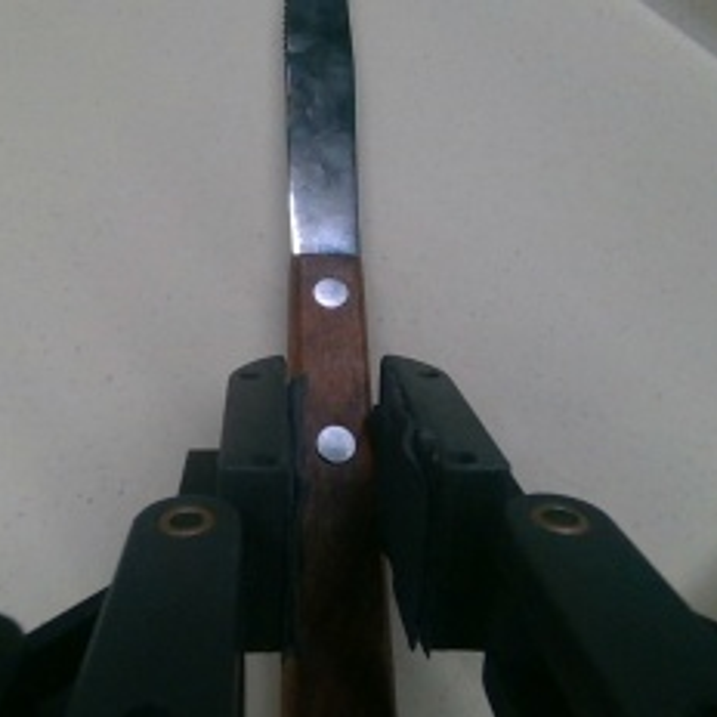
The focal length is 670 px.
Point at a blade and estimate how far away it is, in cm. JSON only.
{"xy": [335, 162], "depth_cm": 13.1}
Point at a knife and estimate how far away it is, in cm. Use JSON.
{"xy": [338, 653], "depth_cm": 8.0}
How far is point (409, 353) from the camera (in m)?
0.124
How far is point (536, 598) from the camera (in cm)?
6.0
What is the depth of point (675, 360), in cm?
12.5
